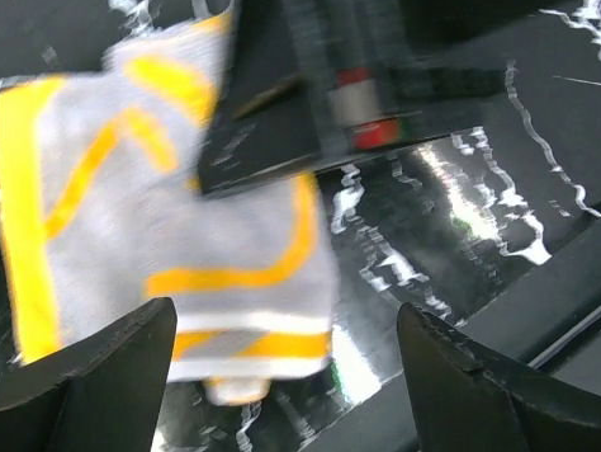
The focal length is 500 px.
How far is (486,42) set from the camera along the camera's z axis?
0.250 meters

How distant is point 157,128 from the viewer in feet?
0.582

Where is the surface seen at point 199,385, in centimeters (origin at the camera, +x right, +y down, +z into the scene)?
(-4.4, 7.0, 21.3)

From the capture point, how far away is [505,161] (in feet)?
0.797

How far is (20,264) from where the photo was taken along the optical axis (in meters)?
0.199

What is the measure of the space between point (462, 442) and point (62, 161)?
0.597 ft

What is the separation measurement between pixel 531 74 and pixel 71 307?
24.3 centimetres

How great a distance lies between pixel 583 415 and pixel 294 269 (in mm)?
115

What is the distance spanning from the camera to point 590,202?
24.5 cm

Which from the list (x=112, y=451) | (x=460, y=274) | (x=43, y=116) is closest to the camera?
(x=112, y=451)

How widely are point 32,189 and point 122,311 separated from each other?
6.2 centimetres

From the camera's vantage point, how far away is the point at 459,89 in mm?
137

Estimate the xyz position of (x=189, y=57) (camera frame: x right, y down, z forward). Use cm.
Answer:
(-3.7, -5.5, 16.6)

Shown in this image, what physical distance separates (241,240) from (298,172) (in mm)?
40

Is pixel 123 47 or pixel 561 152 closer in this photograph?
pixel 123 47

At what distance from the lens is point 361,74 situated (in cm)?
11.4

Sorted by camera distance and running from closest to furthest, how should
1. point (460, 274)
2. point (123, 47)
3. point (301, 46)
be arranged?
point (301, 46) < point (123, 47) < point (460, 274)

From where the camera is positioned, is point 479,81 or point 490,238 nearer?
point 479,81

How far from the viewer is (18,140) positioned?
0.652 ft

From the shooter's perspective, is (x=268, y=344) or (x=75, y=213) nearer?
(x=268, y=344)

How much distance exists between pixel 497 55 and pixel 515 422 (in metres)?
0.219

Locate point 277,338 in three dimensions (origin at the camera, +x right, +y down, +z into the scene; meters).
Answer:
(-0.008, 0.040, 0.175)

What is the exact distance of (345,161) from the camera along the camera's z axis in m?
0.136
